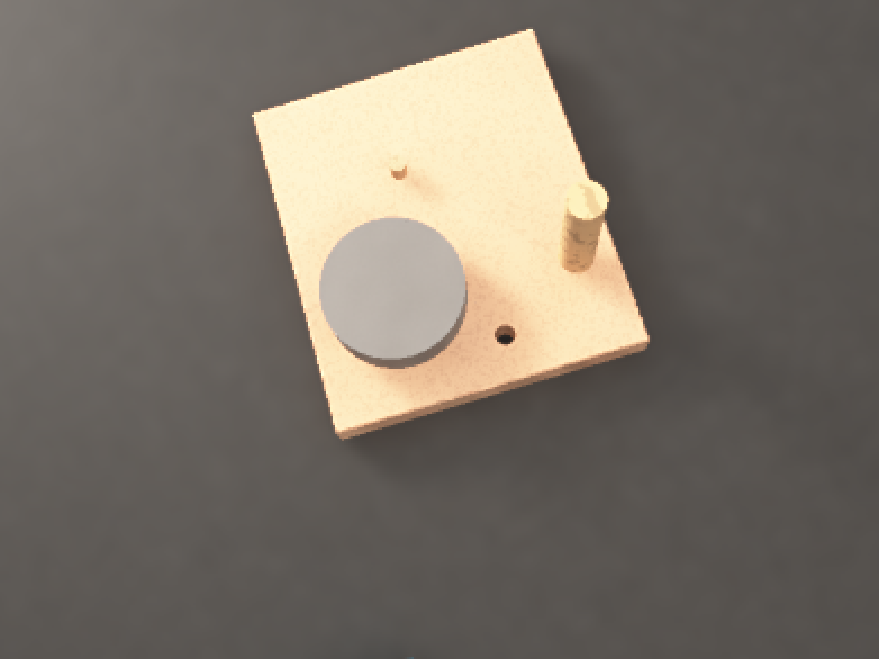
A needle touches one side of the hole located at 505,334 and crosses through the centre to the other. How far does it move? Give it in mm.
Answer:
Roughly 5 mm
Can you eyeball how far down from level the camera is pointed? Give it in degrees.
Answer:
Roughly 76°
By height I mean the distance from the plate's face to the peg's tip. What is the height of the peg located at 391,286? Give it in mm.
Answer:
Roughly 12 mm
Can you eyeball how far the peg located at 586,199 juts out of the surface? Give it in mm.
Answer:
Roughly 42 mm
